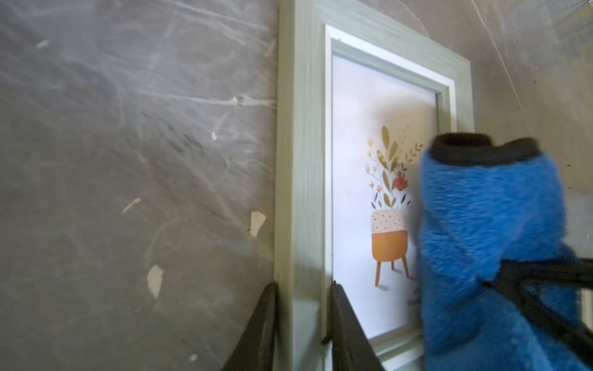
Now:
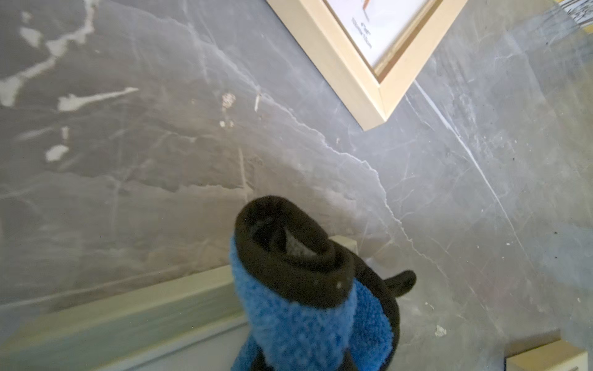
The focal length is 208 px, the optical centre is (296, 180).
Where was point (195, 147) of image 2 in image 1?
out of view
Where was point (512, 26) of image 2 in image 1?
out of view
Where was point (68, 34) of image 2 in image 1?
out of view
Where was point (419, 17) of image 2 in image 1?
out of view
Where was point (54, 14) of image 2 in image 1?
out of view
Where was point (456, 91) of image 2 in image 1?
out of view
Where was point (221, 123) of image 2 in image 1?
out of view
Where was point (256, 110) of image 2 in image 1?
out of view
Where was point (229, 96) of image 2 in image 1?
out of view
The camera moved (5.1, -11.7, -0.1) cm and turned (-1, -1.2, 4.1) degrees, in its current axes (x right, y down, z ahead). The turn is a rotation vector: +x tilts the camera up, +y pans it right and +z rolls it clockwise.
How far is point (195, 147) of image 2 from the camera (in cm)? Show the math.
In image 1: out of view, so can't triangulate
Estimated depth ≈ 10.6 cm
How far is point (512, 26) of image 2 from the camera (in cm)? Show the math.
In image 1: out of view, so can't triangulate
Estimated depth ≈ 25.9 cm
